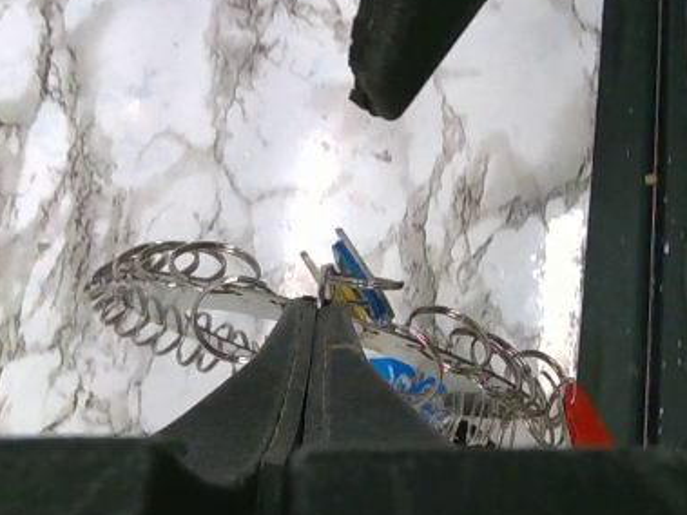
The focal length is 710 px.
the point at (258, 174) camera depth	375 millimeters
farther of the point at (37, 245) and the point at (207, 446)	the point at (37, 245)
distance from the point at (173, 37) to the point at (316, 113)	97 millimeters
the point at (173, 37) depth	401 millimeters
